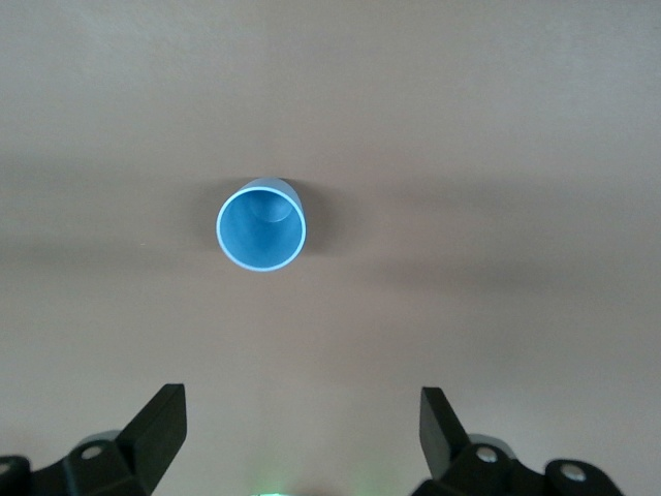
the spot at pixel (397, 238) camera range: 47.0 centimetres
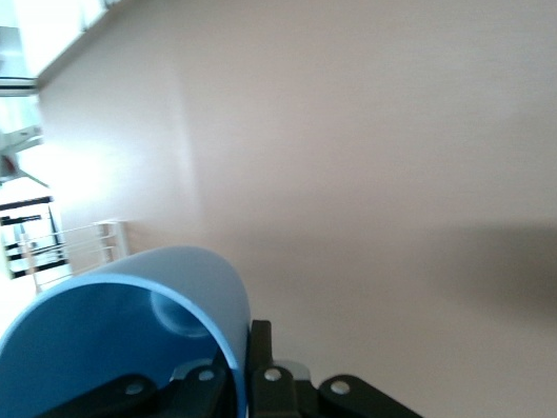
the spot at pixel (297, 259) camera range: 51.1 centimetres
